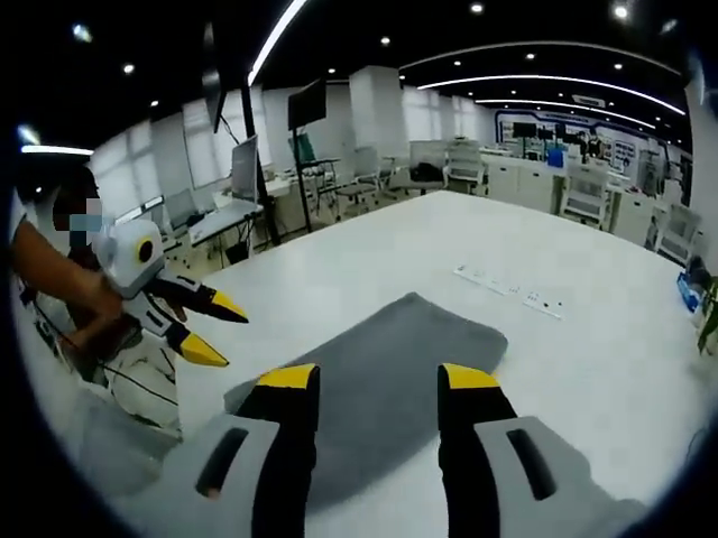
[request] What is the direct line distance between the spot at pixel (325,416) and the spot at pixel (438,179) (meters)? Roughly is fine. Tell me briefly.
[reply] Straight line: 2.6 m.
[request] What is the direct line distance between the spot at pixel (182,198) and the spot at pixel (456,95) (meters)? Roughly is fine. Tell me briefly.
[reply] Straight line: 6.9 m.
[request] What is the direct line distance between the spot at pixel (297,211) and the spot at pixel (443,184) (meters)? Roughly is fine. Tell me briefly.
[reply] Straight line: 1.8 m.
